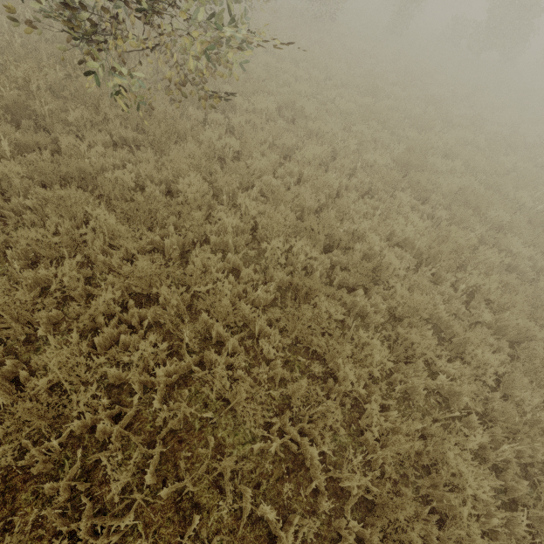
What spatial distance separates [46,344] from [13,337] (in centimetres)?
36

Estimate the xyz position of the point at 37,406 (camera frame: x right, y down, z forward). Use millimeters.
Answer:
(-2265, 1301, 2715)

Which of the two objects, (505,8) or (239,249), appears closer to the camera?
(239,249)

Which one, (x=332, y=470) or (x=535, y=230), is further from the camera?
(x=535, y=230)

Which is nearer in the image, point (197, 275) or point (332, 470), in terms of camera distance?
point (332, 470)

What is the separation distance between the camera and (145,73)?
7570 mm

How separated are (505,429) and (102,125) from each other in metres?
8.63

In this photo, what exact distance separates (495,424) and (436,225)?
4419 millimetres

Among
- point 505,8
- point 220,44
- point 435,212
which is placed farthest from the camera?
point 505,8

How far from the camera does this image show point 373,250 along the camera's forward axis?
535 centimetres

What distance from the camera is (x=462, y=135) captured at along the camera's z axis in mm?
9474

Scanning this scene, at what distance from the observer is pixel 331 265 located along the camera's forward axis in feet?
17.2

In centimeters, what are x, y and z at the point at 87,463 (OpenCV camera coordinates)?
(-186, 193, 283)

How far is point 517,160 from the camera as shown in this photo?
9.71 metres

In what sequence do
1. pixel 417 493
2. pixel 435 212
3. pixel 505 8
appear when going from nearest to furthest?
pixel 417 493 < pixel 435 212 < pixel 505 8

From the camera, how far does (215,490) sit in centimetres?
291

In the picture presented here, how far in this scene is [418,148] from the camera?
7.99m

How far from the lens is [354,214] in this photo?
5954 mm

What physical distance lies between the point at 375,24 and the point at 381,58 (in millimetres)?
8682

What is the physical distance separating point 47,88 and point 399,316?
29.4 ft

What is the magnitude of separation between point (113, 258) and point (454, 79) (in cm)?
1989

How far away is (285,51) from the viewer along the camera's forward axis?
11258mm

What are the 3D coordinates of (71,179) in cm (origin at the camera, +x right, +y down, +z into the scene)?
(-347, -160, 485)
